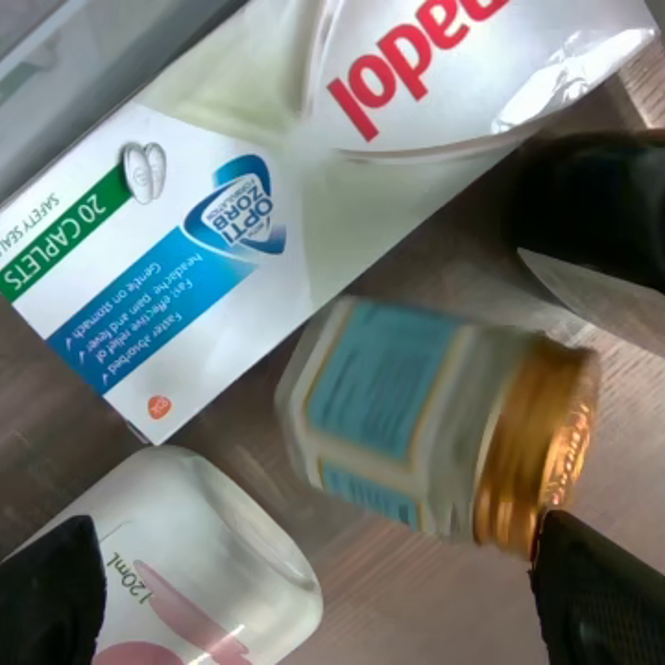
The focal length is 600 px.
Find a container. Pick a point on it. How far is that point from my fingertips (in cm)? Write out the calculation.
Where the fingertips would meet: at (320, 546), depth ≈ 9.5 cm
Container: at (440, 405), depth ≈ 10.1 cm
Forward = object depth - fingertip depth = 10.1 - 9.5 = 0.6 cm
Right of the fingertips ≈ 2.0 cm
Down from the fingertips ≈ -2.2 cm
Straight-line distance = √(forward² + right² + down²) = √(0.6² + 2.0² + (-2.2)²) = 3.0 cm
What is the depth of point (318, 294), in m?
0.112
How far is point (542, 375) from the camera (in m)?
0.098
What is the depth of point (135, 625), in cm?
12.4
